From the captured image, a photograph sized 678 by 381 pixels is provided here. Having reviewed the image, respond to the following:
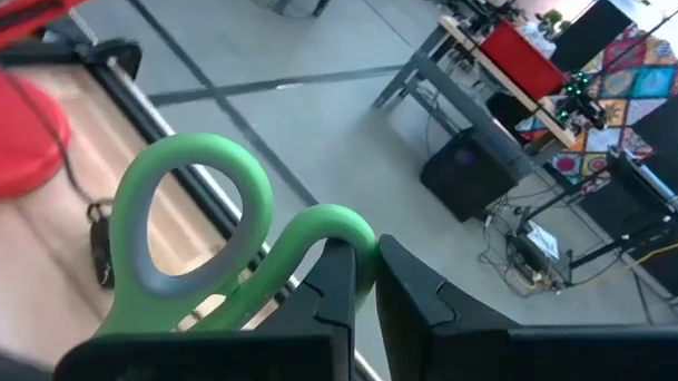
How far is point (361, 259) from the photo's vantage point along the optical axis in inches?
3.81

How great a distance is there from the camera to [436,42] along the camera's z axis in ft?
8.790

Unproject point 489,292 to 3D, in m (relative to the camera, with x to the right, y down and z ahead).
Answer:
(0.940, 0.636, 2.268)

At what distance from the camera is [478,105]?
2646mm

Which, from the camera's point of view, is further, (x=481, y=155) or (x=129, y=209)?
(x=481, y=155)

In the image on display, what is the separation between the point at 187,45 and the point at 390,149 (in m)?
1.499

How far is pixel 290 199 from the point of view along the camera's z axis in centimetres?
181.0

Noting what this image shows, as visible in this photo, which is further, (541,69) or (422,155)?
(422,155)

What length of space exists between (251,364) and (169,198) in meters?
0.398

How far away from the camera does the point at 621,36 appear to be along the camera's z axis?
3.419 metres

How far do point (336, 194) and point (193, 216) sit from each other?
162.6 cm

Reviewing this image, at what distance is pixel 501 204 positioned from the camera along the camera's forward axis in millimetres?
3139

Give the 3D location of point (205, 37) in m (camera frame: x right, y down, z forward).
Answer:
(-0.838, -0.961, 2.255)

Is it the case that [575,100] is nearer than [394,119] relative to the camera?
Yes

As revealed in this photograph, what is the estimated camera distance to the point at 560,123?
2.401 m

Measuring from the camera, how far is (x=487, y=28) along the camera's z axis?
2.589m

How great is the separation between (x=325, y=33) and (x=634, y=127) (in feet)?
9.718

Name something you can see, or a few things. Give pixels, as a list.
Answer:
- green-handled scissors [205, 252]
